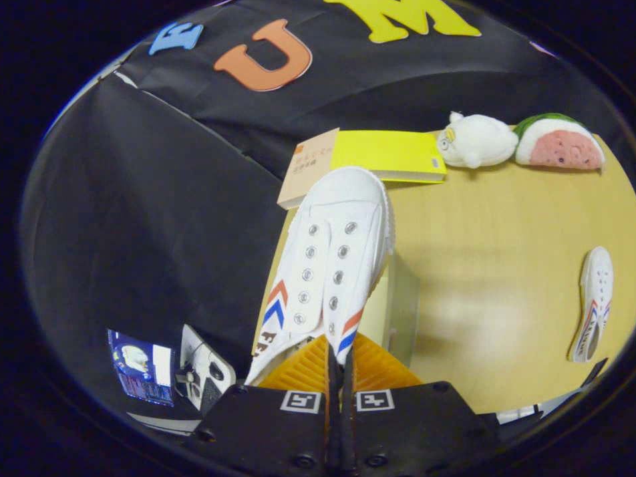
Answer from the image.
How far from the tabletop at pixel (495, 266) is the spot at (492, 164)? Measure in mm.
approx. 262 mm

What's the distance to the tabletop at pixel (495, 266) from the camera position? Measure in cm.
approx. 28.0 cm

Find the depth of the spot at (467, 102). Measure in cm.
approx. 37.4 cm

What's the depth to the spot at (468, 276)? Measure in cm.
approx. 30.7 cm

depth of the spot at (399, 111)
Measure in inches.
approx. 20.4 in

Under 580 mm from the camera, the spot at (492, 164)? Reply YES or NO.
YES

